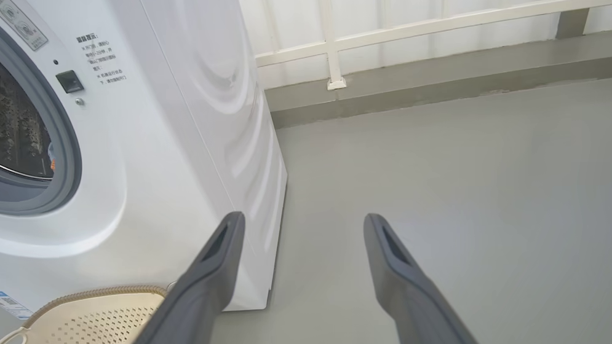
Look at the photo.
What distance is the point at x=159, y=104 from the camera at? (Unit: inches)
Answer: 12.1 in
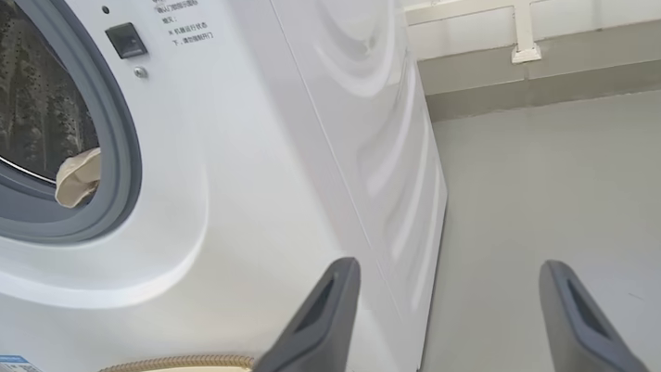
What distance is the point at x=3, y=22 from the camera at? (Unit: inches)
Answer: 27.5 in
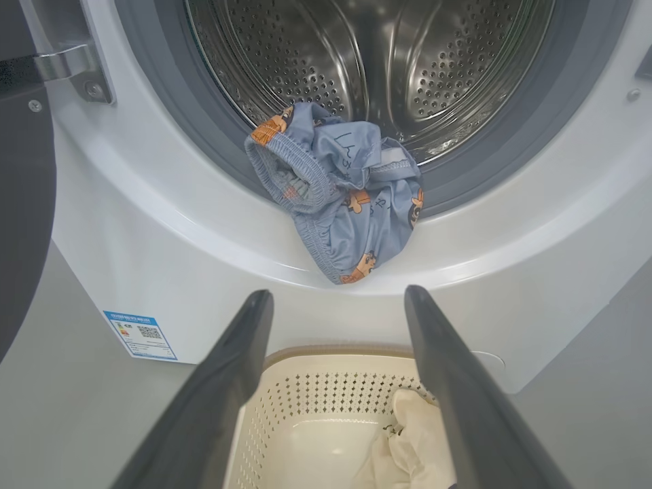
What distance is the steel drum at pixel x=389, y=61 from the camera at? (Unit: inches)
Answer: 18.6 in
